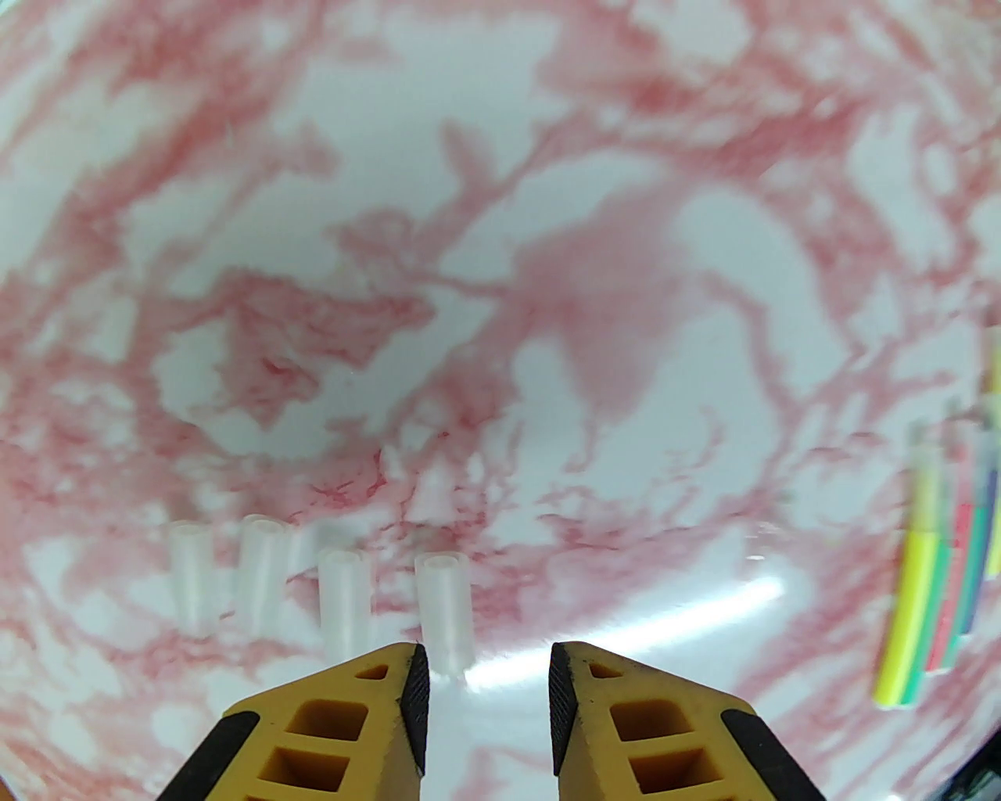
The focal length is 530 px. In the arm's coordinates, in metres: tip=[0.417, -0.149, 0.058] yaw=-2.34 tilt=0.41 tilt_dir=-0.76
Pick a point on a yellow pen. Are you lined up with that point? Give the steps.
Yellow pen: pixel (923, 538)
Going straight down, the gripper lands at: (458, 547)
Gap right in the picture: about 0.187 m
Gap up in the picture: about -0.012 m
Picture right, in the arm's axes = (cos(yaw), sin(yaw)) = (cos(-2.34), sin(-2.34)) = (-0.696, -0.718)
Picture up, in the arm's axes = (-sin(yaw), cos(yaw)) = (0.718, -0.696)
Move = gap right * picture right + gap up * picture up = 0.187 * (-0.696, -0.718) + (-0.012) * (0.718, -0.696) = (-0.139, -0.126) m
New position = tip + move = (0.417, -0.149) + (-0.139, -0.126) = (0.278, -0.275) m
Length of the move = sqrt((-0.139)^2 + (-0.126)^2) = 0.188 m
Lined up (within 0.02 m)? 0.188 >= 0.02, so no
